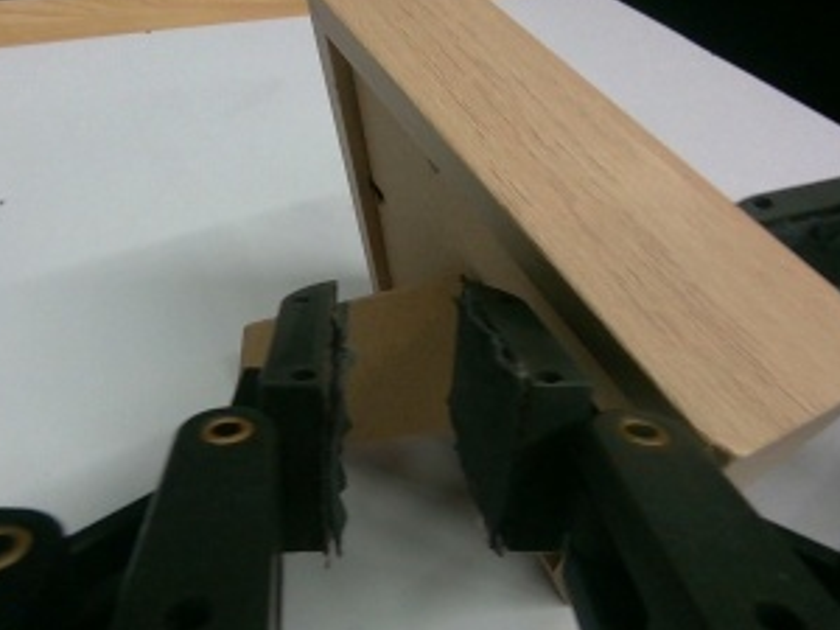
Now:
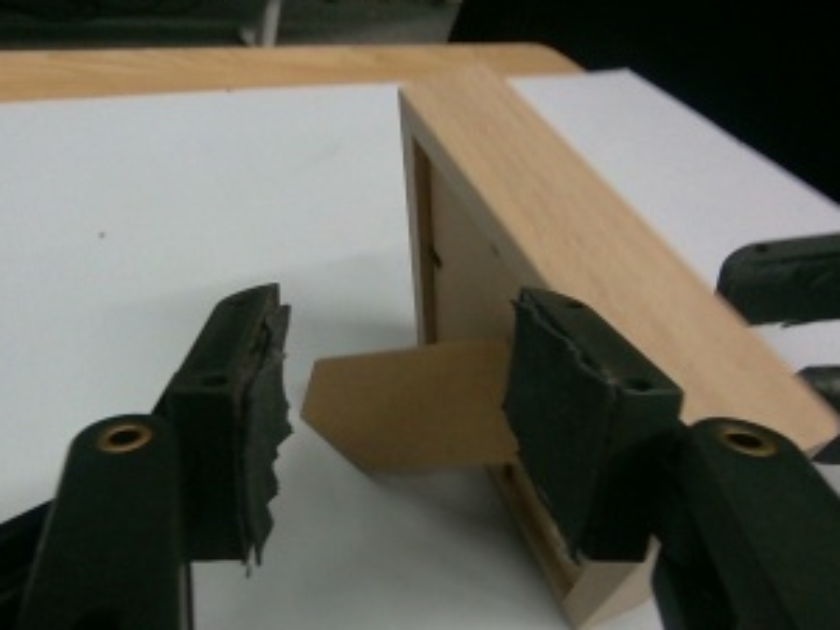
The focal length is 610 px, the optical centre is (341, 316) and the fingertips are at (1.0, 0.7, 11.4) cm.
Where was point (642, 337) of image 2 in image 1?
[627, 255]
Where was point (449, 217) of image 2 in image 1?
[381, 134]
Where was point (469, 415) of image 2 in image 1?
[425, 375]
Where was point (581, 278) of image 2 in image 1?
[540, 185]
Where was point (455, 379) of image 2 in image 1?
[410, 332]
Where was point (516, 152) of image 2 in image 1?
[450, 36]
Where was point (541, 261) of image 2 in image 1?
[488, 170]
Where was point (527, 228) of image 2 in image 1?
[468, 130]
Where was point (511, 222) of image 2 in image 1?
[447, 126]
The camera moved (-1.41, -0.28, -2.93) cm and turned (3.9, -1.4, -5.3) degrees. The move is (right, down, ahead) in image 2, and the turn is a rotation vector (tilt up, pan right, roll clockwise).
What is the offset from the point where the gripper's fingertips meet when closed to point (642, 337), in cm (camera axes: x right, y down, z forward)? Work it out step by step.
Same point in image 1: (627, 255)
Lens distortion: small
Corrected for the turn = (627, 255) rotated by (-3.9, 1.4, 5.3) degrees = (647, 324)
Parallax in y = 324 - 337 = -13 px
Pixels from centre = 324 - 316 = 8 px
Depth = (focal length · move down - pixels from centre · move ahead) / parallax = (610 · (-0.28) - 8 · (-2.93)) / (-13) = (-170.8 - (-23.44)) / (-13) = -147.36 / (-13) = 11.3 cm
Right of the camera = (x - centre x) · depth / focal length = (642 - 341) · 11.3 / 610 = 5.6 cm
Down from the camera = (y - centre y) · depth / focal length = (337 - 316) · 11.3 / 610 = 0.4 cm
From the fingertips = (right, down, depth) - fingertips = (5.6, 0.4, 11.3) - (1.0, 0.7, 11.4) = (4.6, -0.3, -0.1) cm
Between the fingers? maybe
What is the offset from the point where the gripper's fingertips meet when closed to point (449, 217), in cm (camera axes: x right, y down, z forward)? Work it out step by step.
Same point in image 1: (381, 134)
Lens distortion: small
Corrected for the turn = (381, 134) rotated by (-3.9, 1.4, 5.3) degrees = (410, 183)
Parallax in x = 410 - 449 = -39 px
Pixels from centre = 410 - 341 = 69 px
Depth = (focal length · move right - pixels from centre · move ahead) / parallax = (610 · (-1.41) - 69 · (-2.93)) / (-39) = (-860.1 - (-202.17)) / (-39) = -657.93 / (-39) = 16.9 cm
Right of the camera = (x - centre x) · depth / focal length = (449 - 341) · 16.9 / 610 = 3.0 cm
Down from the camera = (y - centre y) · depth / focal length = (217 - 316) · 16.9 / 610 = -2.7 cm
From the fingertips = (right, down, depth) - fingertips = (3.0, -2.7, 16.9) - (1.0, 0.7, 11.4) = (2.0, -3.4, 5.5) cm
Between the fingers? no
